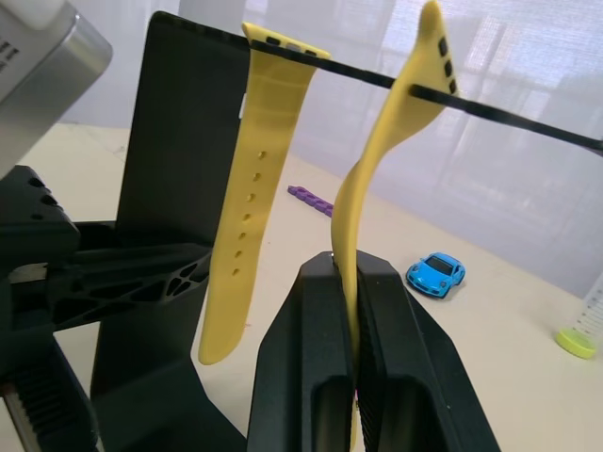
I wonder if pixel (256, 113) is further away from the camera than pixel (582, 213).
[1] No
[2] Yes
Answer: [1]
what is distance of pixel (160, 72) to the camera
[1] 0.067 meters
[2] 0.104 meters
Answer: [2]
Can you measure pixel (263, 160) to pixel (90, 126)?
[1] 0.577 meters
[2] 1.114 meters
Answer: [1]
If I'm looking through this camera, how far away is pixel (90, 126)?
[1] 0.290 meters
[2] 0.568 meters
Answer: [2]
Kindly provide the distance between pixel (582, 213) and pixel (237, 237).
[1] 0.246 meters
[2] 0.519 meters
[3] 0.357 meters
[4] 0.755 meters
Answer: [4]
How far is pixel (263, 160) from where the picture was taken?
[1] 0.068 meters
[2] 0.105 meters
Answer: [2]
